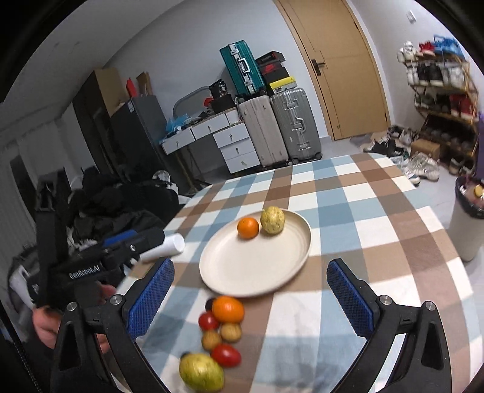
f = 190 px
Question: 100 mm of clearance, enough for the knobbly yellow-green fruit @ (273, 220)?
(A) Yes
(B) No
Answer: A

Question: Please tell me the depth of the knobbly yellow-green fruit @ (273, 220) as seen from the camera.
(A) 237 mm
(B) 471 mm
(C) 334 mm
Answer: C

